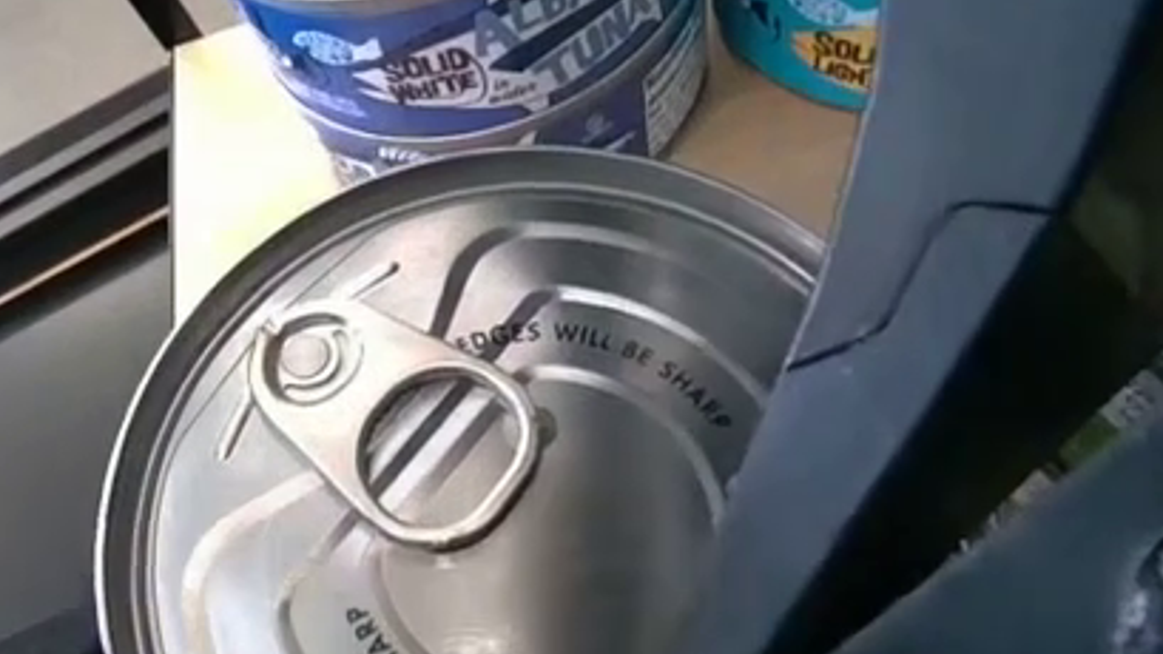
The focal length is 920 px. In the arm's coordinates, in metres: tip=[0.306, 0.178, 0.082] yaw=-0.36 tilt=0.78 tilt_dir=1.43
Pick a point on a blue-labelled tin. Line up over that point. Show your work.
Blue-labelled tin: at (473, 12)
Going straight down, the gripper lands at: (536, 609)
Offset right in the image ≈ -0.005 m
Offset up in the image ≈ 0.095 m
Image right, in the arm's axes = (cos(yaw), sin(yaw)) = (cos(-0.36), sin(-0.36)) = (0.936, -0.352)
Image up, in the arm's axes = (-sin(yaw), cos(yaw)) = (0.352, 0.936)
Move = offset right * image right + offset up * image up = -0.005 * (0.936, -0.352) + 0.095 * (0.352, 0.936) = (0.029, 0.091) m
New position = tip + move = (0.306, 0.178) + (0.029, 0.091) = (0.335, 0.269) m
Length of the move = sqrt(0.029^2 + 0.091^2) = 0.096 m
Lined up before the move (within 0.02 m)? 0.096 >= 0.02, so no
